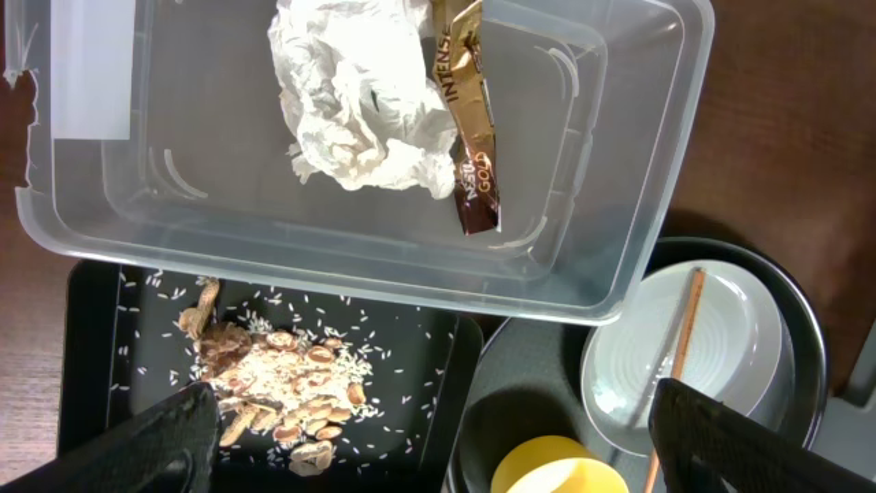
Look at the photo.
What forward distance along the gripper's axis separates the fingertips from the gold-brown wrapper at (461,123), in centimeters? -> About 22.2 centimeters.
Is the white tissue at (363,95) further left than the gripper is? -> Yes.
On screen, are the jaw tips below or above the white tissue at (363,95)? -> Below.
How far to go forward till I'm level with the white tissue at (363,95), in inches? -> About 8.9 inches.
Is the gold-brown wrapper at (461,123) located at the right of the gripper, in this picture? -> Yes.
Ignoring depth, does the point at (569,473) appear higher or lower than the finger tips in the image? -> Lower.
